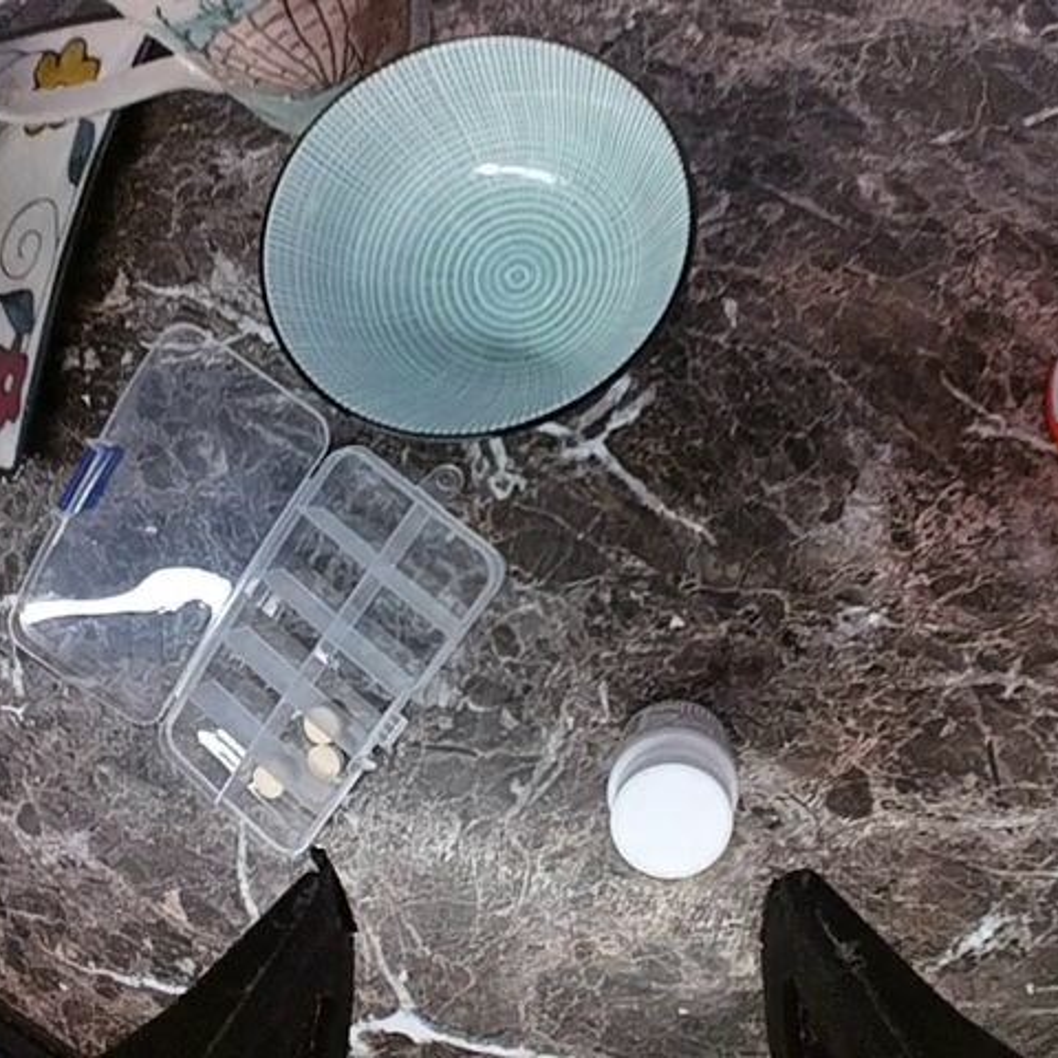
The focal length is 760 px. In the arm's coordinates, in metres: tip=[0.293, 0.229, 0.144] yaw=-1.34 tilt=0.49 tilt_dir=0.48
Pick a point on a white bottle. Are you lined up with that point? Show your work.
White bottle: pixel (671, 792)
Spot straight below the gripper: (615, 714)
Error right in the image ≈ 0.016 m
Error up in the image ≈ -0.005 m
Image right, in the arm's axes = (cos(yaw), sin(yaw)) = (cos(-1.34), sin(-1.34)) = (0.229, -0.973)
Image up, in the arm's axes = (-sin(yaw), cos(yaw)) = (0.973, 0.229)
Move = error right * image right + error up * image up = 0.016 * (0.229, -0.973) + (-0.005) * (0.973, 0.229) = (-0.001, -0.017) m
Goal = tip + move = (0.293, 0.229) + (-0.001, -0.017) = (0.292, 0.212) m
Length of the move = sqrt((-0.001)^2 + (-0.017)^2) = 0.017 m
Lined up (within 0.02 m)? 0.017 < 0.02, so yes
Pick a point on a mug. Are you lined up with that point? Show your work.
Mug: pixel (283, 56)
Spot straight below the gripper: (615, 714)
Error right in the image ≈ -0.091 m
Error up in the image ≈ 0.196 m
Image right, in the arm's axes = (cos(yaw), sin(yaw)) = (cos(-1.34), sin(-1.34)) = (0.229, -0.973)
Image up, in the arm's axes = (-sin(yaw), cos(yaw)) = (0.973, 0.229)
Move = error right * image right + error up * image up = -0.091 * (0.229, -0.973) + 0.196 * (0.973, 0.229) = (0.170, 0.133) m
Goal = tip + move = (0.293, 0.229) + (0.170, 0.133) = (0.463, 0.362) m
Length of the move = sqrt(0.170^2 + 0.133^2) = 0.216 m
Lined up (within 0.02 m)? 0.216 >= 0.02, so no
